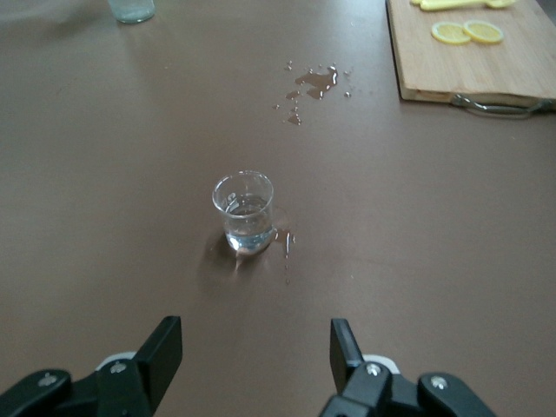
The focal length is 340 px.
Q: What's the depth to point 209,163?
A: approx. 36.9 cm
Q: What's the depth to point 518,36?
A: approx. 48.8 cm
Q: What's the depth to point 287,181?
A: approx. 35.2 cm
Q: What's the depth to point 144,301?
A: approx. 27.7 cm
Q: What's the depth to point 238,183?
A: approx. 33.5 cm
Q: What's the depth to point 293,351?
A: approx. 25.2 cm
